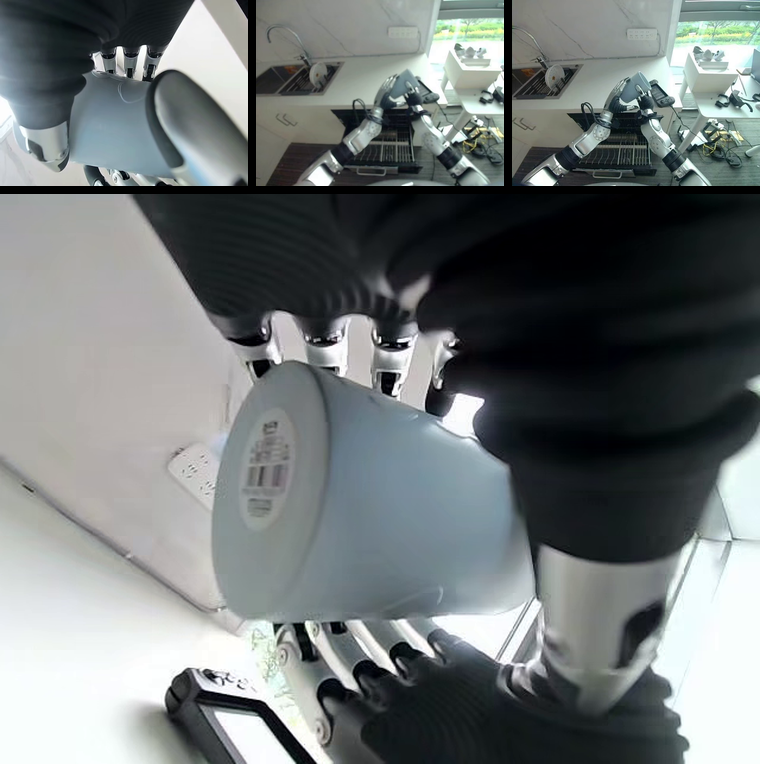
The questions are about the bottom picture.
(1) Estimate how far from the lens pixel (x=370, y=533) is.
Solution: 8.5 cm
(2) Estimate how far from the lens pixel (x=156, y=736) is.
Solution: 28.7 cm
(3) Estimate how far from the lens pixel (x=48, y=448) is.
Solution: 55.4 cm
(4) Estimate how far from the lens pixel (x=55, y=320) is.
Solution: 55.3 cm
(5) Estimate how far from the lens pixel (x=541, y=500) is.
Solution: 7.2 cm
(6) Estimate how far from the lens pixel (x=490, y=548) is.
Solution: 9.7 cm
